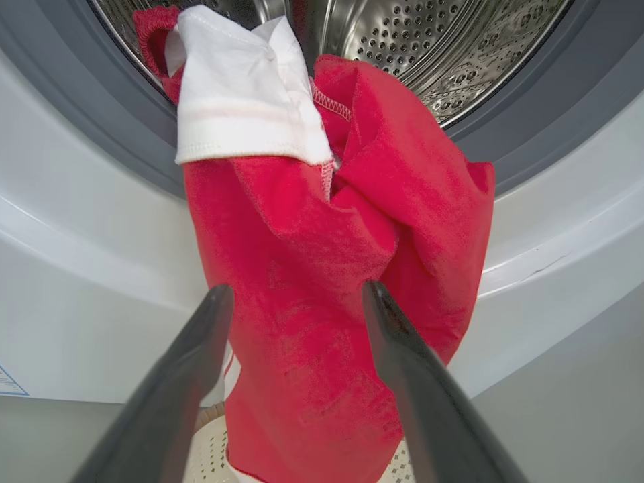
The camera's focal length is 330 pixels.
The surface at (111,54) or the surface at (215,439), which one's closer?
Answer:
The surface at (111,54).
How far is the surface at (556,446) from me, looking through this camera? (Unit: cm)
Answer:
49.3 centimeters.
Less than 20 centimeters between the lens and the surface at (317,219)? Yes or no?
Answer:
Yes.
